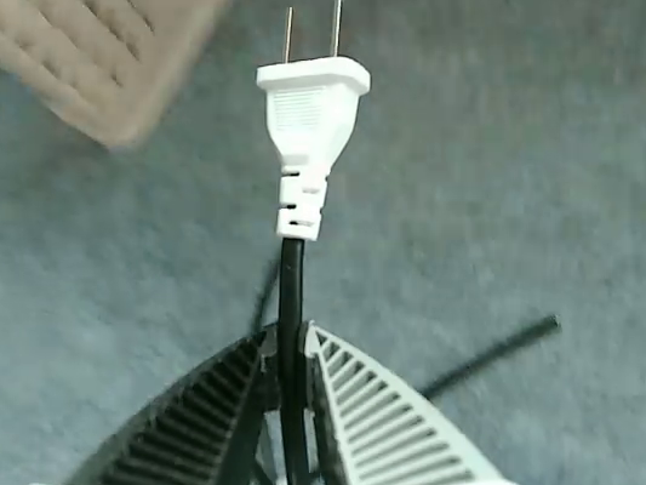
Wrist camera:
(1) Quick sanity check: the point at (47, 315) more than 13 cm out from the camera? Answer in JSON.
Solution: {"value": true}
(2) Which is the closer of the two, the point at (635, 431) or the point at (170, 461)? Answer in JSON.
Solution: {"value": "point at (170, 461)"}
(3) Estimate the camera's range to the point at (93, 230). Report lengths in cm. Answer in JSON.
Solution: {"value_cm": 28}
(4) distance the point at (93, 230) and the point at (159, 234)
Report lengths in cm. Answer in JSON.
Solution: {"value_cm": 4}
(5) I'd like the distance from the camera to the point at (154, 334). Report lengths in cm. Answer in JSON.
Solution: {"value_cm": 26}
